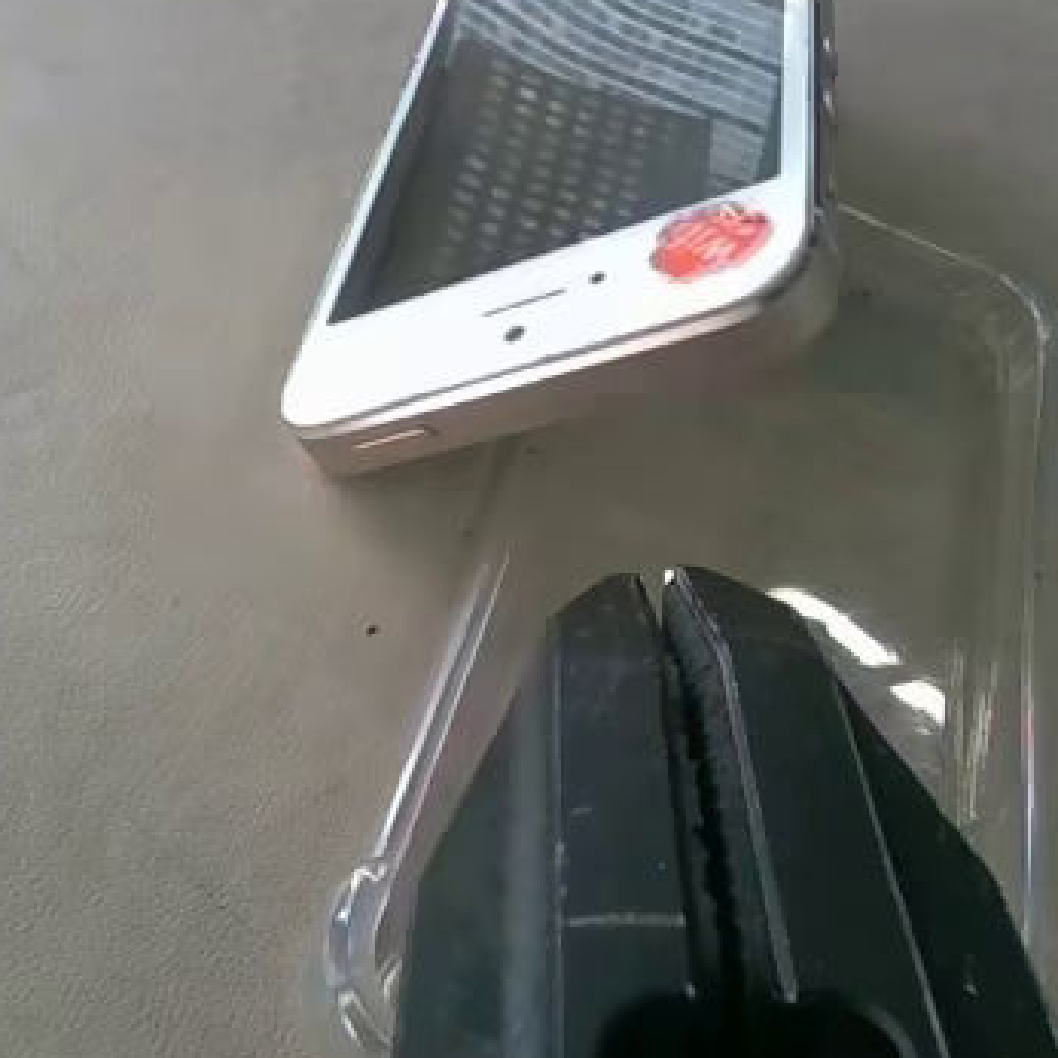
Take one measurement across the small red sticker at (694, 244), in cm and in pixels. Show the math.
True span ≈ 1.1 cm
Edge pixels: (654, 258), (770, 220)
Span in the image = √((770 − 654)² + (258 − 220)²) = 122 px
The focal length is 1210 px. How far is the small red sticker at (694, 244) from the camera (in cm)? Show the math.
Distance from the camera = focal length × true span ÷ span in the image = 1210 × 1.1 ÷ 122 = 10.9 cm
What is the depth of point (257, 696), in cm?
10.9
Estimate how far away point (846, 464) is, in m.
0.141
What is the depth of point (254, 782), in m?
0.104
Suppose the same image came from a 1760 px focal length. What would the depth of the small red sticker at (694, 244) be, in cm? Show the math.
Distance from the camera = focal length × true span ÷ span in the image = 1760 × 1.1 ÷ 122 = 15.9 cm
